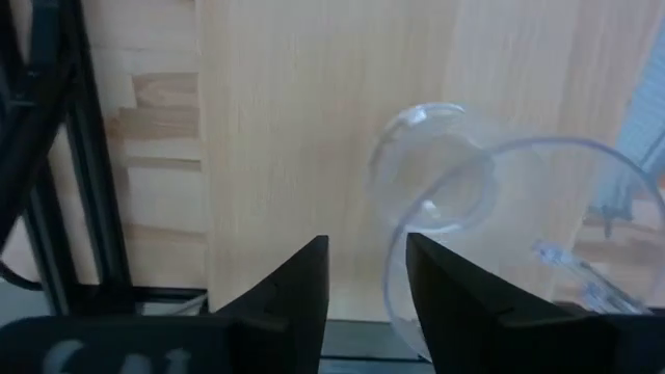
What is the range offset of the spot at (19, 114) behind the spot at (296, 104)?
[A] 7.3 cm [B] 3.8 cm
A
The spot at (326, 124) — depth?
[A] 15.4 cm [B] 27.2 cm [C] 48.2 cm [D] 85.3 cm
A
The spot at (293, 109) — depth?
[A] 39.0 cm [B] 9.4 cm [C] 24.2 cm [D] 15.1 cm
D
